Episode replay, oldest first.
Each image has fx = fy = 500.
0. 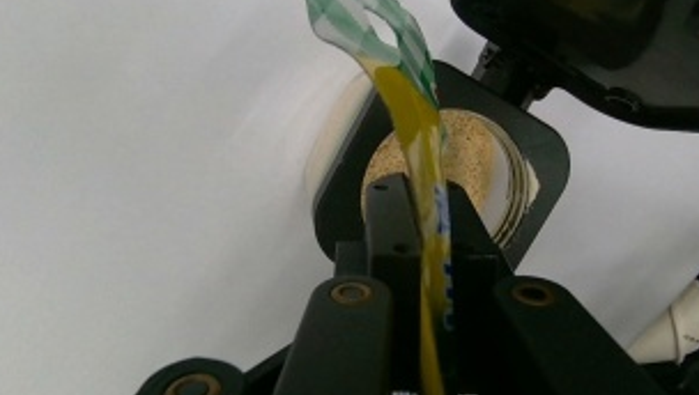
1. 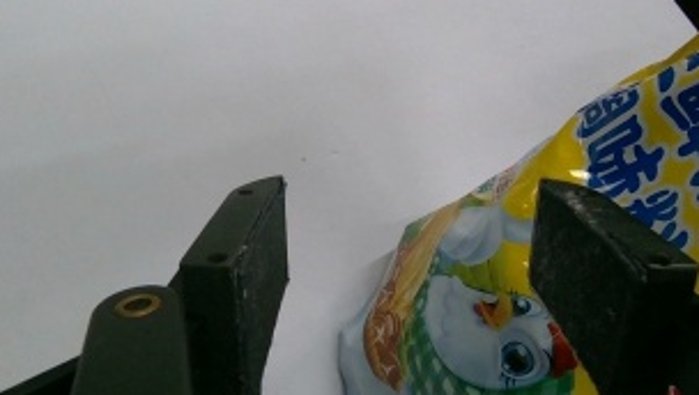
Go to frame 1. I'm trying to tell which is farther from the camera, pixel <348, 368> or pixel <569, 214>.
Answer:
Pixel <348, 368>, by depth.
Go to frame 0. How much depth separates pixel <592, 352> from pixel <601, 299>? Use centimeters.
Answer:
Around 22.3 cm deeper.
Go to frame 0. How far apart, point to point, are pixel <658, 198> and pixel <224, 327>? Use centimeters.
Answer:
Roughly 24.5 cm in a straight line.
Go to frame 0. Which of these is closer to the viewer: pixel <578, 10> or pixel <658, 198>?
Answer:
Pixel <578, 10> is closer to the camera.
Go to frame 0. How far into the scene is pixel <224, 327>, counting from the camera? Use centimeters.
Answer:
Roughly 25.5 cm from the viewpoint.
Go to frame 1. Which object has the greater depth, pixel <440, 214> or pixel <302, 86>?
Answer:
pixel <302, 86>
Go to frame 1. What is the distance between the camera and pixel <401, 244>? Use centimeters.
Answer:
It's 21.1 cm away.
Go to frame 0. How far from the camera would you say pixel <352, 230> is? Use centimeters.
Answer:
I'd estimate 16.4 cm.
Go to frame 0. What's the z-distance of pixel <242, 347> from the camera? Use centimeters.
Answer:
Roughly 25.9 cm.
